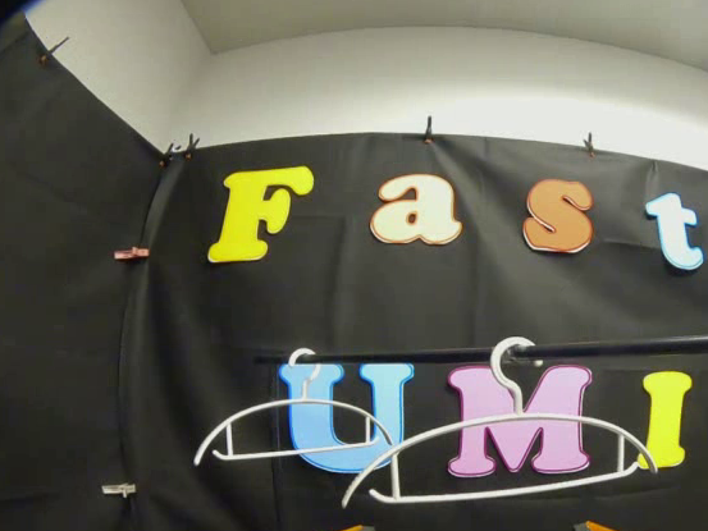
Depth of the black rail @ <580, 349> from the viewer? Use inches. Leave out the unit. 13.8
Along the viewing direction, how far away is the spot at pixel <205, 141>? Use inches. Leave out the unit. 63.0
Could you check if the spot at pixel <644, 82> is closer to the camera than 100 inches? Yes
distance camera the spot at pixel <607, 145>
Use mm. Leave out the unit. 1136
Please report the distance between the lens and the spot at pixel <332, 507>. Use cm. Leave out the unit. 82.2
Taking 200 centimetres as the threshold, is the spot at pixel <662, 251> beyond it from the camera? No
